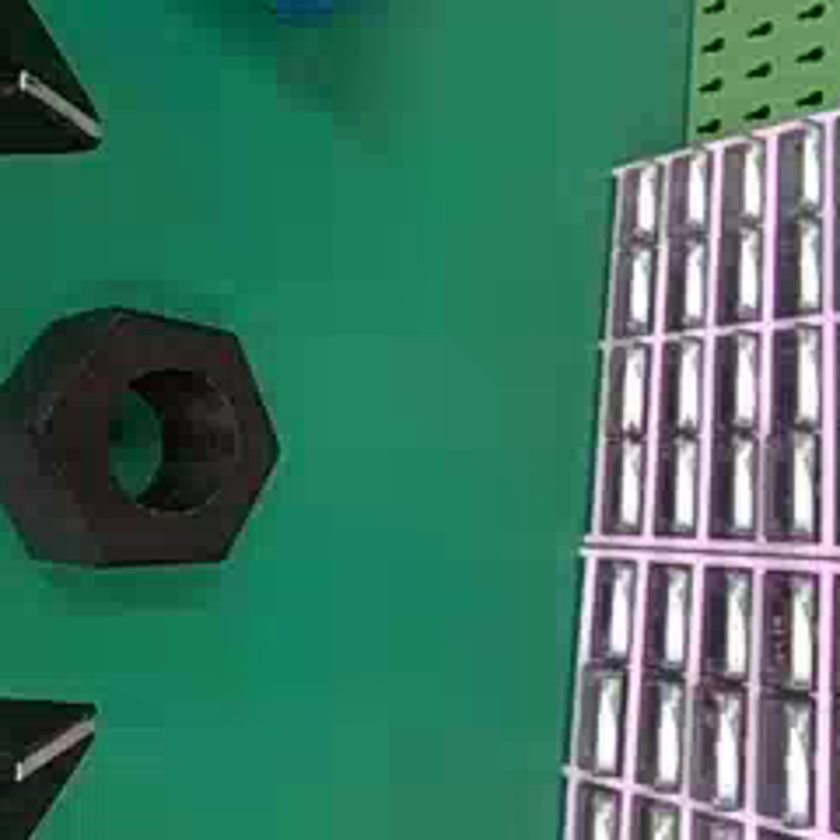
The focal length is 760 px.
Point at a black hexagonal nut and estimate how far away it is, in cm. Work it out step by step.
Pixel: (106, 355)
Edges: (124, 309), (124, 565)
Span in pixels = 565 - 309 = 256 px
True span ≈ 8.3 cm
Distance from the camera = focal length × true span / span in pixels = 760 × 8.3 / 256 = 24.6 cm
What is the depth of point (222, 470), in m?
0.283
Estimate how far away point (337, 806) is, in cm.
37.9
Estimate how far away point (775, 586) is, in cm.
49.7
